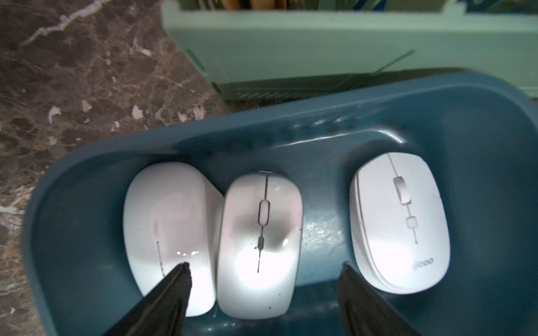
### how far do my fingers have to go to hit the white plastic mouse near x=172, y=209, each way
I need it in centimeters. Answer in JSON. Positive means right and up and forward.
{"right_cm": -5.6, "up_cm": 1.4, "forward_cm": 3.0}

